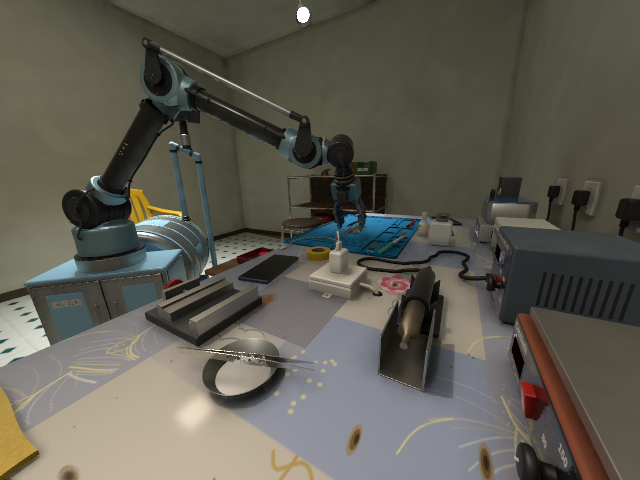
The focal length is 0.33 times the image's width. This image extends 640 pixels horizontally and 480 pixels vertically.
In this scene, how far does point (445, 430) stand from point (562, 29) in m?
1.623

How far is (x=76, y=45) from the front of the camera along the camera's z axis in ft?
6.761

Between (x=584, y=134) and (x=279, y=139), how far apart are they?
35.69 inches

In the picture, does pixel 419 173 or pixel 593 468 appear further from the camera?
pixel 419 173

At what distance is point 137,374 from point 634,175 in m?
0.918

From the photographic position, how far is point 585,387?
0.495 ft

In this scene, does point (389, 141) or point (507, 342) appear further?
point (389, 141)

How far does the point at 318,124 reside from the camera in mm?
2884

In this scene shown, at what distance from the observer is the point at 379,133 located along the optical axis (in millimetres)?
2566

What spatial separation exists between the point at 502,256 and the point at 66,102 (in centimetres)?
322.3

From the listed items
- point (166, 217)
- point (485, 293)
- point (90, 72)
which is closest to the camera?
point (485, 293)

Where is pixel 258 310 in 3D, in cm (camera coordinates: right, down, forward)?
(-9.9, 11.4, 38.3)

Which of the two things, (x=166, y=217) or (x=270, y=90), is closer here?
(x=166, y=217)

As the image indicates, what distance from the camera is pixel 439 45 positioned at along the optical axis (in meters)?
2.134

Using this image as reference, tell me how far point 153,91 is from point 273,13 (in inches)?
102.44

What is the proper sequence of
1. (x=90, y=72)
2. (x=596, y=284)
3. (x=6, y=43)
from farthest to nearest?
(x=90, y=72)
(x=6, y=43)
(x=596, y=284)

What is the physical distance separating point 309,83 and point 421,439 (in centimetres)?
331.4

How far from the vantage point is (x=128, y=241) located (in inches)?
33.58

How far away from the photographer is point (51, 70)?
1954 millimetres

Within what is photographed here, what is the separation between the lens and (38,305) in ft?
2.528

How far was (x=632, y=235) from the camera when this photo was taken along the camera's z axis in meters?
0.469

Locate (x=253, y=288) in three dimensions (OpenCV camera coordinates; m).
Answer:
(-0.108, 0.079, 0.384)

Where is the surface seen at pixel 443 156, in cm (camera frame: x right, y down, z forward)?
(121.2, -81.9, 232.8)
